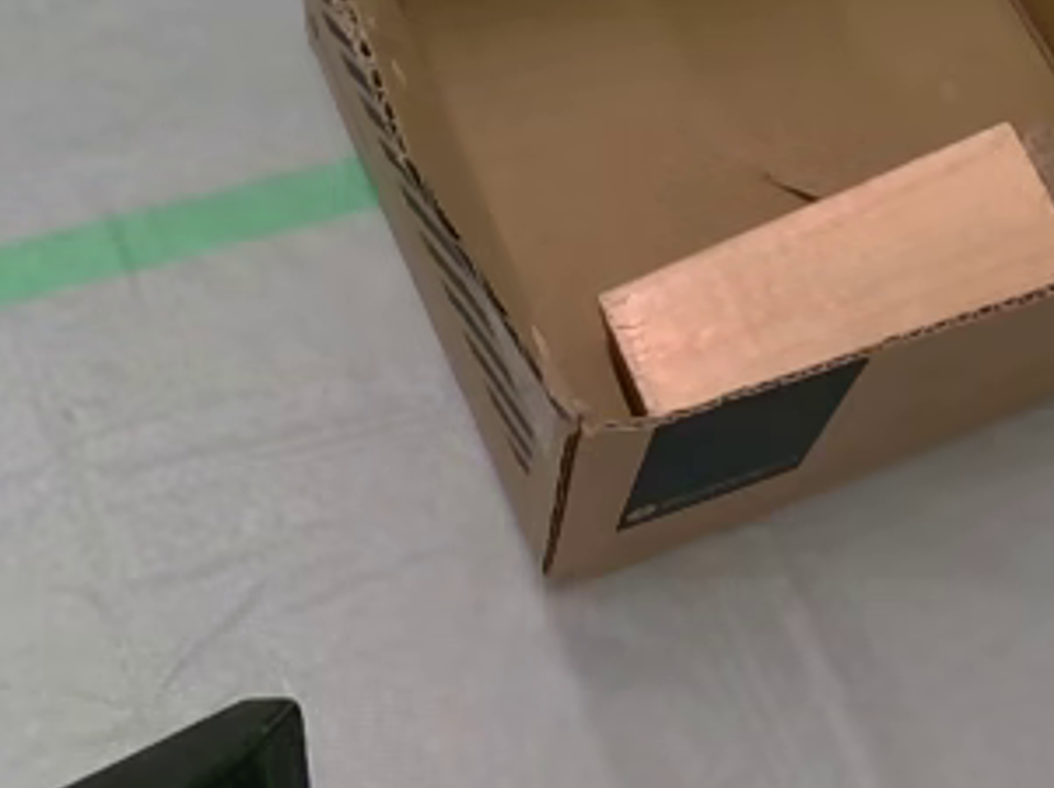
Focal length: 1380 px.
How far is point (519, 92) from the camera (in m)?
0.425
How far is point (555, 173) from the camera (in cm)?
41.8
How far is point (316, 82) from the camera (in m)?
0.422
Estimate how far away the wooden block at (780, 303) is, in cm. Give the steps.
Physical size ≈ 12.2 cm
Edges: (624, 366), (1047, 197)
Size in the image = √((1047 − 624)² + (366 − 197)²) = 456 px
Depth = focal length × physical size ÷ size in the image = 1380 × 12.2 ÷ 456 = 36.9 cm
